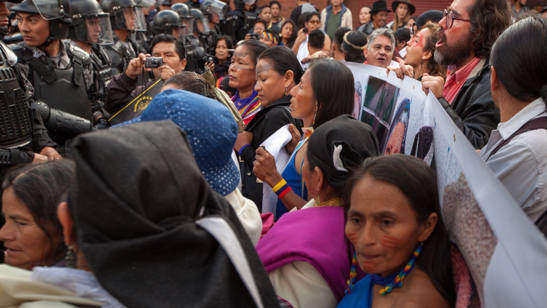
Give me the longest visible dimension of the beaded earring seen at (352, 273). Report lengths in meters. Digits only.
0.09
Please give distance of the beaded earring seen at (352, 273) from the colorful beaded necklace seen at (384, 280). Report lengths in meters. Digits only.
0.11
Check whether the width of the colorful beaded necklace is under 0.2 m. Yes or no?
Yes.
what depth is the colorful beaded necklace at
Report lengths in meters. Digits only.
1.39
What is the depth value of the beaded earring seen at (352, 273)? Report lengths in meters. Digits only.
1.48
